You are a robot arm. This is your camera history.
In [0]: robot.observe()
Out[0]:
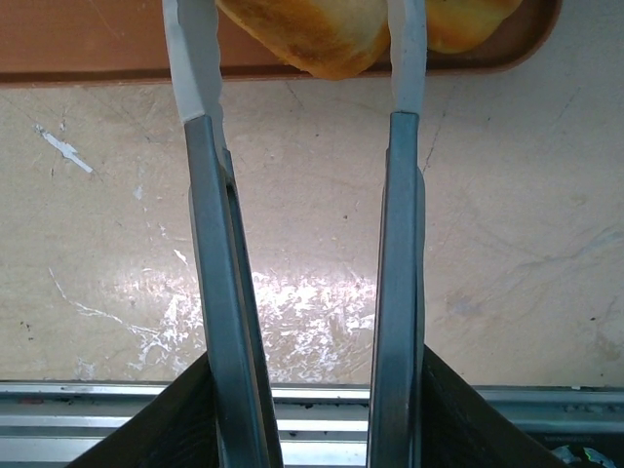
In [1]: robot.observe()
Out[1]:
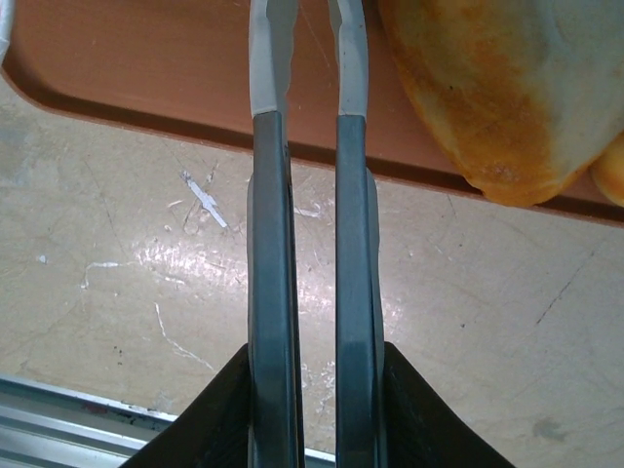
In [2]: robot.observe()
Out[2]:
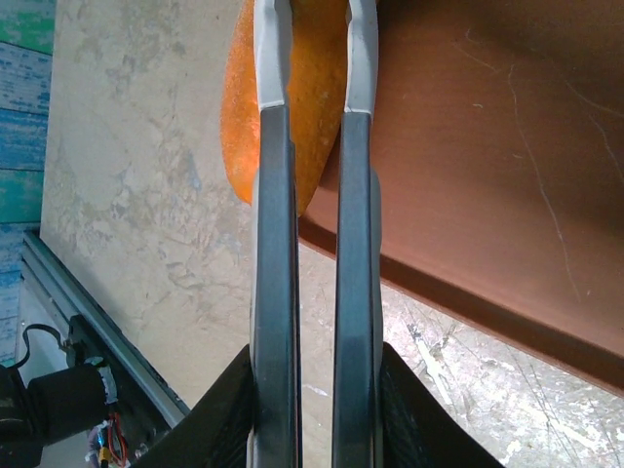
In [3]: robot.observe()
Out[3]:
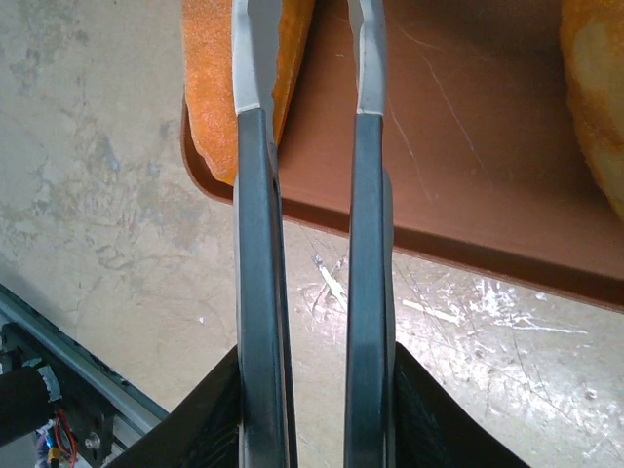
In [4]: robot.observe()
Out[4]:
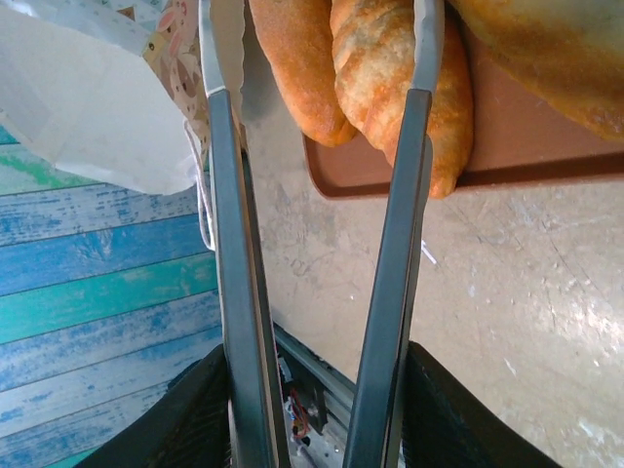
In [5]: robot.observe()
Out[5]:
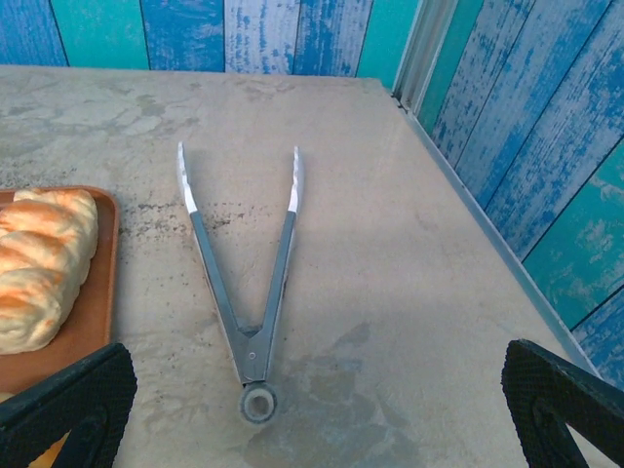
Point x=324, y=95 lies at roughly 0.50 meters from the camera.
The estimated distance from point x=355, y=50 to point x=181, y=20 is 0.23 meters.
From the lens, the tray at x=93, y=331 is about 0.24 meters away.
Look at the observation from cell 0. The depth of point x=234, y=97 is 0.21 meters.
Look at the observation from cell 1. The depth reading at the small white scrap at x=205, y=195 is 0.21 meters.
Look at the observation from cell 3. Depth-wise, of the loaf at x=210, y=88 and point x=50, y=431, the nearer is the loaf at x=210, y=88.
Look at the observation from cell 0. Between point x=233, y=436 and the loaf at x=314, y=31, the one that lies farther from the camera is the loaf at x=314, y=31.
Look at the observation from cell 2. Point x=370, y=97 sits 0.10 meters from the camera.
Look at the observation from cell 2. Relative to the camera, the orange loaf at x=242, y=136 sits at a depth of 0.15 meters.
